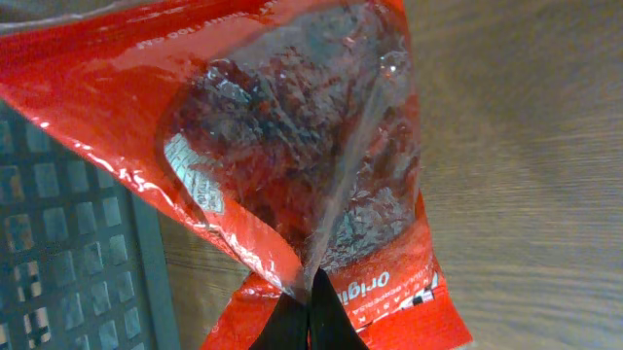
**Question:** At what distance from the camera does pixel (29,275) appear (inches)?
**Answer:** In camera coordinates, pixel (29,275) has a depth of 9.1 inches.

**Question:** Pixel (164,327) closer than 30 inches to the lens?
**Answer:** Yes.

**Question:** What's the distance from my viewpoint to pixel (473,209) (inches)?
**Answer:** The camera is separated from pixel (473,209) by 7.2 inches.

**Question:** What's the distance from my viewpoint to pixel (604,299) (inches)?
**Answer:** In camera coordinates, pixel (604,299) has a depth of 6.1 inches.

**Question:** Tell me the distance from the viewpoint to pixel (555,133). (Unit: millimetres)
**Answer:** In this image, the depth of pixel (555,133) is roughly 158 millimetres.

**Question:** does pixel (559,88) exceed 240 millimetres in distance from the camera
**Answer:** No.

